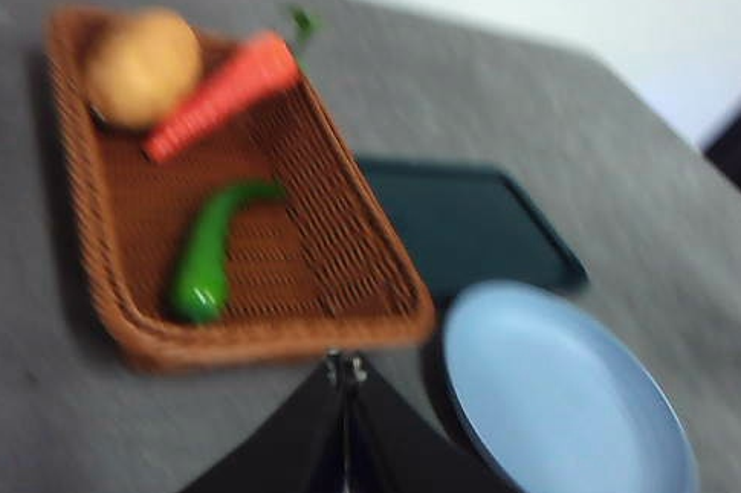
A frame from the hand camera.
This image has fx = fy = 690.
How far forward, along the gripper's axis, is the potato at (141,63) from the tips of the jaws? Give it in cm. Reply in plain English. Along where the gripper points, the separation between its tips and the potato at (141,63) is 33.7cm.
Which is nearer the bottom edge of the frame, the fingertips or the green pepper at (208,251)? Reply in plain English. The fingertips are nearer the bottom of the frame than the green pepper at (208,251).
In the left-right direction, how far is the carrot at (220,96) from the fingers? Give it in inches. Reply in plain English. In the left-right direction, the carrot at (220,96) is displaced from the claw by 3.5in left.
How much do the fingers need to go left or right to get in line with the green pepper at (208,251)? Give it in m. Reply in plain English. Lining my fingers up with the green pepper at (208,251) takes a sideways move of 0.079m left.
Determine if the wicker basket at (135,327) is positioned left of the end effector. Yes.
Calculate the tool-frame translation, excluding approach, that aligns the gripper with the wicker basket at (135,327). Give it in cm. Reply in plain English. Aligning the claw with the wicker basket at (135,327) in gripper coordinates takes 9.5cm left and 7.6cm down.
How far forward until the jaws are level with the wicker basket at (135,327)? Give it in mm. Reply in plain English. The fingertips would draw level with the wicker basket at (135,327) after a forward move of 163mm.
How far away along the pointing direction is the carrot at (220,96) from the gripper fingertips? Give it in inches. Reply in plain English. To be level with the carrot at (220,96), the gripper must still advance 15.2in.
